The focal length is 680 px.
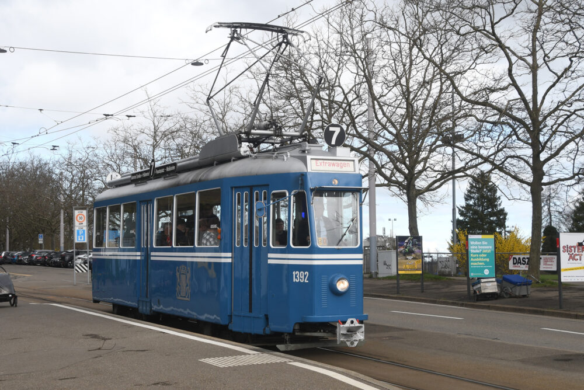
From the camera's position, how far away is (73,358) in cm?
895

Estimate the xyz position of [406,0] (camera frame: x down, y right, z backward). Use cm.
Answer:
(-732, 432, -2547)

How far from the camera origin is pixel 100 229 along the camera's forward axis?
1692cm

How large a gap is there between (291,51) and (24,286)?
16.8m

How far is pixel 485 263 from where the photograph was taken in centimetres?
2125

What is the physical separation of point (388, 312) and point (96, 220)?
26.0ft

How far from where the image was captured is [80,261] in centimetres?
5409

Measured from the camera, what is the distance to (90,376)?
25.1 ft

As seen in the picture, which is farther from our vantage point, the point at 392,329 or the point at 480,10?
the point at 480,10

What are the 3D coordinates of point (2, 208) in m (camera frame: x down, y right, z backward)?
(1.56, -33.03, -77.00)

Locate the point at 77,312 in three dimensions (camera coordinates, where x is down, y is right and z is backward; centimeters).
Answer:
(265, -486, -1530)

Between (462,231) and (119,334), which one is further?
(462,231)

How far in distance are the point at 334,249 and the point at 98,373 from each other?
3784 mm

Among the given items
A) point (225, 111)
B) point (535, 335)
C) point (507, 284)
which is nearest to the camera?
point (535, 335)

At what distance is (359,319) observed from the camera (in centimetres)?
1005

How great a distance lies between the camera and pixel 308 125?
97.8 ft

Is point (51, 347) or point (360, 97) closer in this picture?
point (51, 347)

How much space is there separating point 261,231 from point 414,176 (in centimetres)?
2110

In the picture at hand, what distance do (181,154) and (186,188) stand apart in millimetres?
29536

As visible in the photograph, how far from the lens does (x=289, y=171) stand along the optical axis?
400 inches

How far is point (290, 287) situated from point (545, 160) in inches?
661

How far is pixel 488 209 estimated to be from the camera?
7938cm

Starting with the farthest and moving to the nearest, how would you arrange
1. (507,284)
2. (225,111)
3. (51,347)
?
1. (225,111)
2. (507,284)
3. (51,347)
